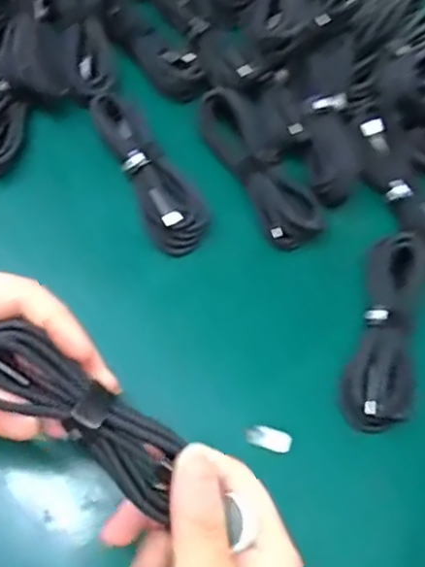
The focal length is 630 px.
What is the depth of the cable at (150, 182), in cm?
38.6
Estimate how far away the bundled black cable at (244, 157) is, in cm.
38.2
